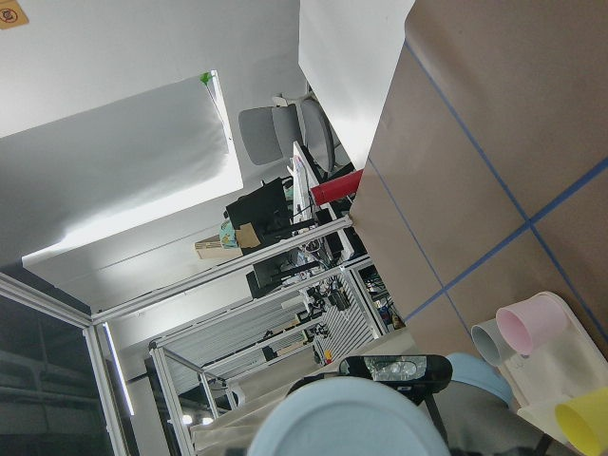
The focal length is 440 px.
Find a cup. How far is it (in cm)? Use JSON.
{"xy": [530, 322], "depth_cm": 63.9}
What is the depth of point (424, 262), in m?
1.10
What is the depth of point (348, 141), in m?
1.57
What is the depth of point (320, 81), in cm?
160.7
